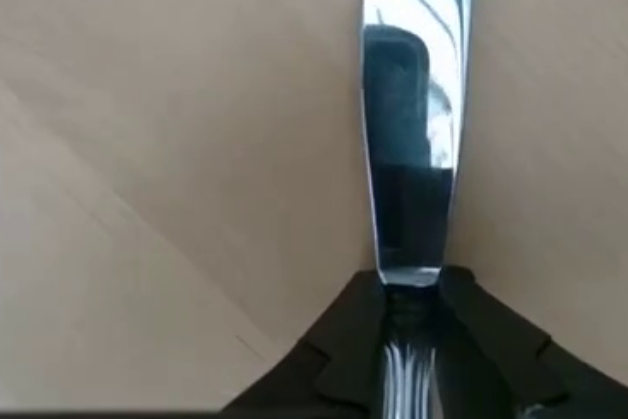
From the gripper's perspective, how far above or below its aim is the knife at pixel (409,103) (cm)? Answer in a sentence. That's 3.7cm up, gripper frame.
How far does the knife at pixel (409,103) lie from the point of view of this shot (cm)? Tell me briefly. Roughly 9.8cm from the viewpoint.
